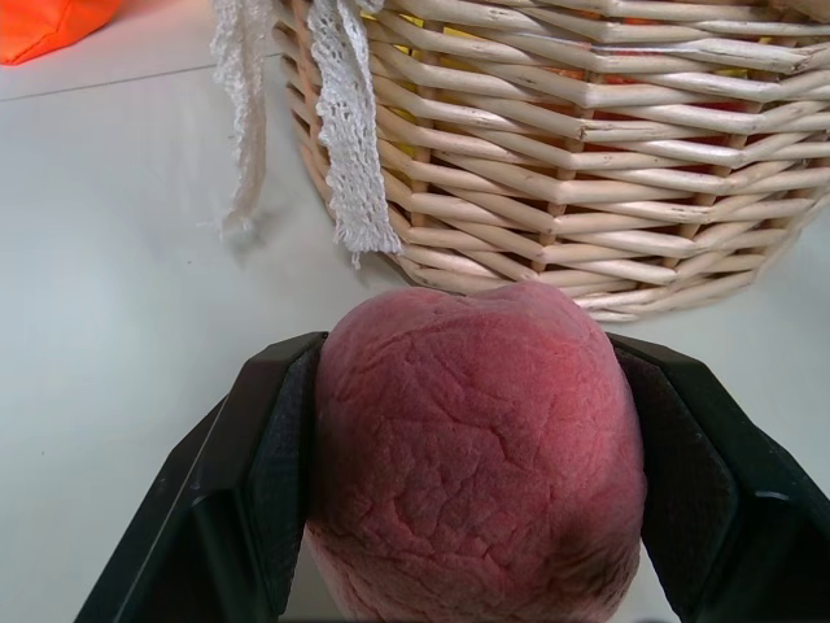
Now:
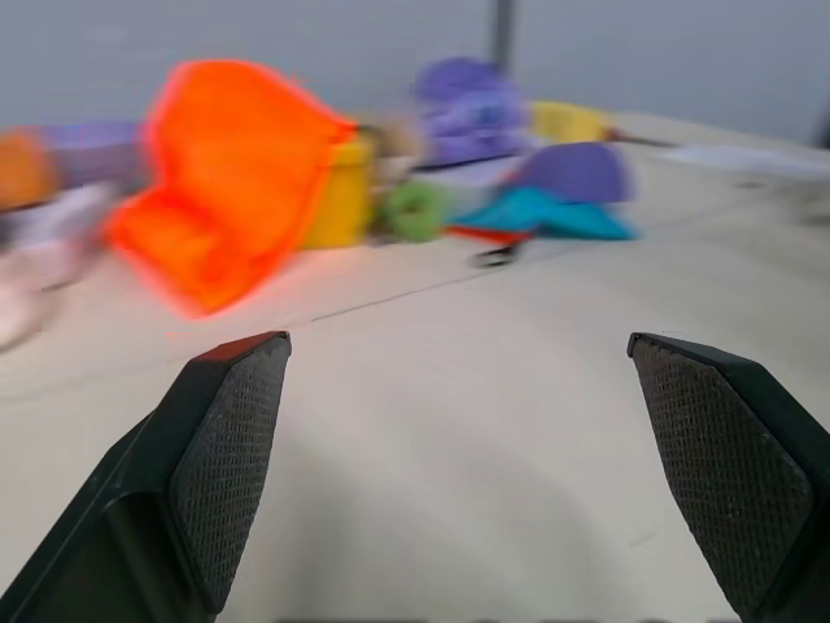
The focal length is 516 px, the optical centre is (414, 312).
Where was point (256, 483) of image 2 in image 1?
on the gripper
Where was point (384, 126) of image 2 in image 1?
out of view
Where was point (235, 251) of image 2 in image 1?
out of view
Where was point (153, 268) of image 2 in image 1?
out of view
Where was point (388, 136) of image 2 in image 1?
out of view
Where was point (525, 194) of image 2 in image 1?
out of view
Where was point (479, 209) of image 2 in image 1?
out of view
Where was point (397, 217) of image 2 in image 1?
out of view
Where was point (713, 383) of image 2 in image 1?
on the gripper
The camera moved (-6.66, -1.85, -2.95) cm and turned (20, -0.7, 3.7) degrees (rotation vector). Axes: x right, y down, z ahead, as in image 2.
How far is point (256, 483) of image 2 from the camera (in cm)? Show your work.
In image 1: it moves with the camera, so can't triangulate
Estimated depth ~ 8.2 cm
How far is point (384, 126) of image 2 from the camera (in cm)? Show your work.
In image 1: out of view, so can't triangulate
Estimated depth ~ 44.1 cm
